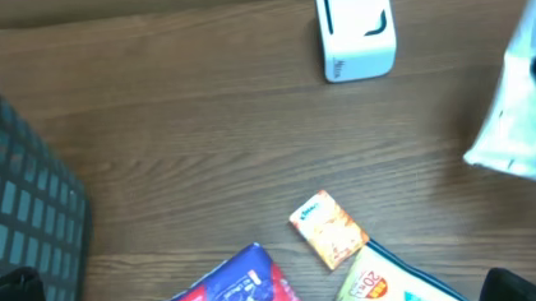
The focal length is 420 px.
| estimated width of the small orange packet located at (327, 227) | 5 cm |
